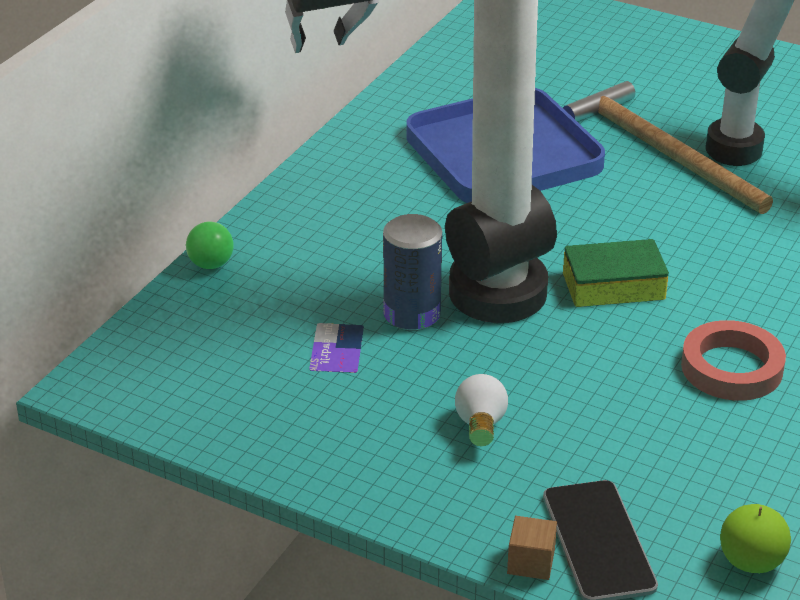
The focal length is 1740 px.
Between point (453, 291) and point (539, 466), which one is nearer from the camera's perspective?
point (539, 466)

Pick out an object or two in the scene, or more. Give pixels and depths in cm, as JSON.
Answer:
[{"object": "block", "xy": [531, 547], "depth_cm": 166.1}, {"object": "ball", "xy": [209, 245], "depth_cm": 205.1}]

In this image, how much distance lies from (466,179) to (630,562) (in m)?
0.701

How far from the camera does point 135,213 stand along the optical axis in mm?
2111

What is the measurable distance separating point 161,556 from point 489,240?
78.4 cm

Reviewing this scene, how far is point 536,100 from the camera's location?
7.848 feet

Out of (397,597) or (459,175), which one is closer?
(459,175)

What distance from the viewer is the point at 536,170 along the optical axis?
7.413 ft

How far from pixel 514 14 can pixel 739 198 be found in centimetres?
53.0

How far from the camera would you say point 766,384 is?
189.4 cm

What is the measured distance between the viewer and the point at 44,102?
1.882 metres

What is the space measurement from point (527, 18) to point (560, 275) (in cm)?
38.3

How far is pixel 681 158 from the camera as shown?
7.413ft

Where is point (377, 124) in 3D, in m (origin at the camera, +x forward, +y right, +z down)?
(2.356, -0.030, -0.237)

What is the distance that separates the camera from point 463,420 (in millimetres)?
1851

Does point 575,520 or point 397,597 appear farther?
point 397,597

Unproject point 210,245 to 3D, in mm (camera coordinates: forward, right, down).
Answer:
(2051, -223, -64)

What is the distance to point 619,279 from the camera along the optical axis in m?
2.012
